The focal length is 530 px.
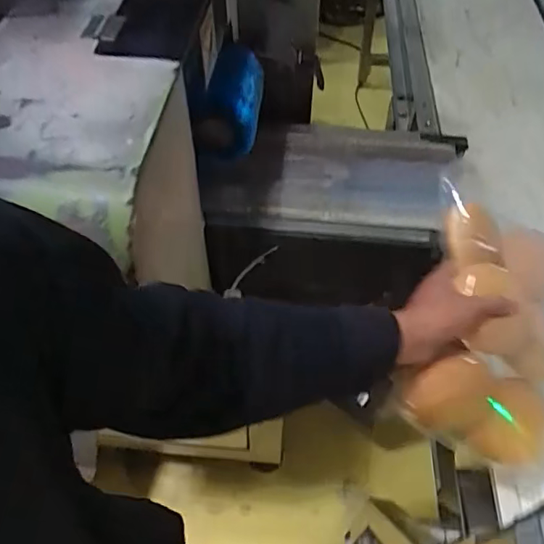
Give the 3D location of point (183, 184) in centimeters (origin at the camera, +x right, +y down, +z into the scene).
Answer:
(-11.3, -11.2, 68.0)

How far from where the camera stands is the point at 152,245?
0.762 metres

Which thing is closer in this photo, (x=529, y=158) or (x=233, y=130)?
(x=233, y=130)

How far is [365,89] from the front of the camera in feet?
7.734

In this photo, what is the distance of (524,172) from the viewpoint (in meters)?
1.060

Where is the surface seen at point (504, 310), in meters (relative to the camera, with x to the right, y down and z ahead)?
(0.234, 0.039, 0.533)

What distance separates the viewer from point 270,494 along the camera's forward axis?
1404mm

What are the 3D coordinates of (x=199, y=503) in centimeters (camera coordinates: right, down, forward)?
(-19.0, 60.8, 139.4)

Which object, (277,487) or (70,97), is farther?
(277,487)

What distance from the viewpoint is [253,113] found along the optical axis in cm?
75.4

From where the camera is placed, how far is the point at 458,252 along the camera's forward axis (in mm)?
575

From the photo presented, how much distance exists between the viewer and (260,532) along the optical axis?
134.4 centimetres

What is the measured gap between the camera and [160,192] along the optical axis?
698 mm

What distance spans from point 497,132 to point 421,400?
720 millimetres

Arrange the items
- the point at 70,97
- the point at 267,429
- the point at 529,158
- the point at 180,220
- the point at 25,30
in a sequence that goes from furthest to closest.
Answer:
the point at 267,429 → the point at 529,158 → the point at 180,220 → the point at 25,30 → the point at 70,97

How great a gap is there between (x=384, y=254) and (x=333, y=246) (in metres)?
0.077

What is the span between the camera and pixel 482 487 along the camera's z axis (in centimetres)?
82.3

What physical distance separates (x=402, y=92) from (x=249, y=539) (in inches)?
46.18

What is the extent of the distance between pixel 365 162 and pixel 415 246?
19.5 cm

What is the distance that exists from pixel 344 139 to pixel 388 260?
0.827ft

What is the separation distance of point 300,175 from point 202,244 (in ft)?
0.696

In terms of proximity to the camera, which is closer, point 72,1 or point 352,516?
point 72,1

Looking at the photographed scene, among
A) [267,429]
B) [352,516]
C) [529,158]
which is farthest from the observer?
[352,516]
